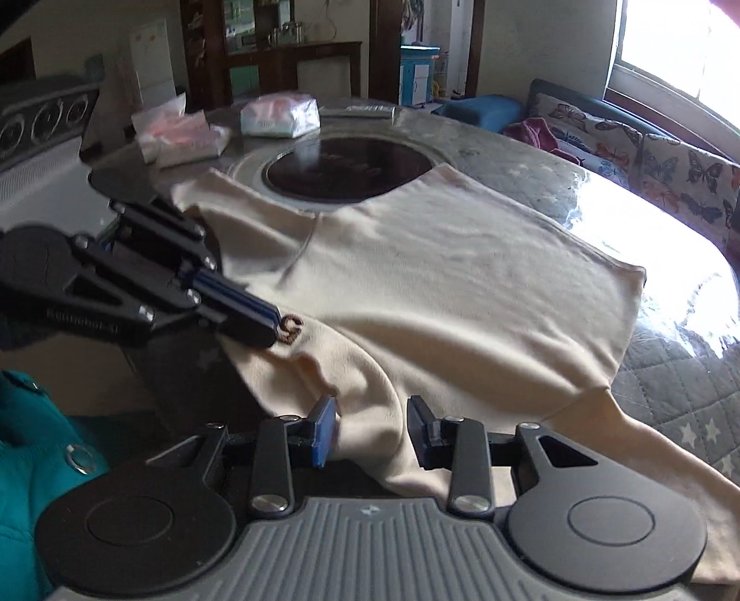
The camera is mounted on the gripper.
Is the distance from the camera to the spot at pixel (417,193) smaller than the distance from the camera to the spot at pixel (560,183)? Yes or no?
yes

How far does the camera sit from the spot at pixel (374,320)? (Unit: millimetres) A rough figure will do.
It's roughly 221mm from the lens.

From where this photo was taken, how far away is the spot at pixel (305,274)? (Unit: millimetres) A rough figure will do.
About 260mm.

